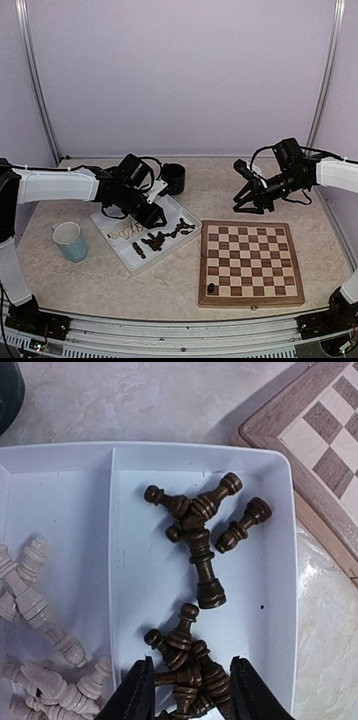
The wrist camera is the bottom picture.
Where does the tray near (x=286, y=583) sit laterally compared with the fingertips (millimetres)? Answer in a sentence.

Measured sideways from the fingers, the position of the tray near (x=286, y=583) is 57 mm to the right.

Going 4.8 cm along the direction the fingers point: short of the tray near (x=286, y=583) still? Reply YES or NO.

YES.

